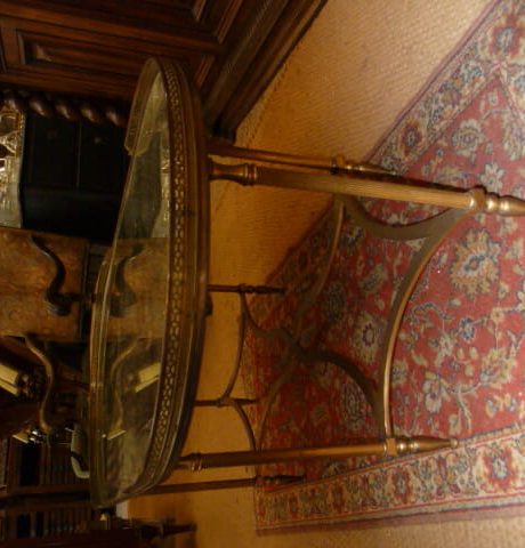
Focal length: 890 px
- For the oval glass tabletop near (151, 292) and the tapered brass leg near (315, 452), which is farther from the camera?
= tapered brass leg
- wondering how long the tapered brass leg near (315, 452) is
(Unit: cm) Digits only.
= 45.2
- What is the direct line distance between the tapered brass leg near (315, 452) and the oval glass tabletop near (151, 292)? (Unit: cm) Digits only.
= 41.1
